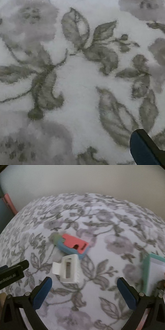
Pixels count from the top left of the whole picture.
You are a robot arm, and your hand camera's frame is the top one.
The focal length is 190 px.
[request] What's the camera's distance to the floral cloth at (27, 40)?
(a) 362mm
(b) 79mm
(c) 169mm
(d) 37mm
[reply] c
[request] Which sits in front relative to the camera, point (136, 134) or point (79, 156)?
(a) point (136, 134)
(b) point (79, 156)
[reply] a
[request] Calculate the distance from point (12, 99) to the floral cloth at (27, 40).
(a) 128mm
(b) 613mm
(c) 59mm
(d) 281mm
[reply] c
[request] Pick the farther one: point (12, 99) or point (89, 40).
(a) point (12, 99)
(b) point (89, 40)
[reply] b
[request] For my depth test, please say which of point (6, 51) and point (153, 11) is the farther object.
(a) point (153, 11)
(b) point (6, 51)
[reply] a
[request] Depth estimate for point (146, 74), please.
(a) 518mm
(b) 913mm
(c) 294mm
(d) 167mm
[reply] d
